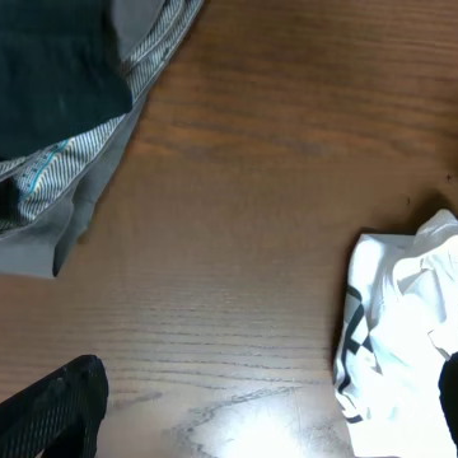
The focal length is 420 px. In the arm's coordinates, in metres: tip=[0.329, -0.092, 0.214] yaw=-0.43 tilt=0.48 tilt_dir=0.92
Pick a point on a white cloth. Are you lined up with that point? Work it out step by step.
White cloth: at (438, 280)
Spot straight below the gripper: (240, 276)
Error right in the image ≈ 0.123 m
Error up in the image ≈ 0.005 m
Image right, in the arm's axes = (cos(yaw), sin(yaw)) = (cos(-0.43), sin(-0.43)) = (0.909, -0.417)
Image up, in the arm's axes = (-sin(yaw), cos(yaw)) = (0.417, 0.909)
Move = error right × image right + error up × image up = 0.123 × (0.909, -0.417) + 0.005 × (0.417, 0.909) = (0.114, -0.047) m
New position = tip + move = (0.329, -0.092) + (0.114, -0.047) = (0.443, -0.139) m
Distance to move = √(0.114² + (-0.047)²) = 0.123 m
Lined up (within 0.02 m)? 0.123 ≥ 0.02, so no
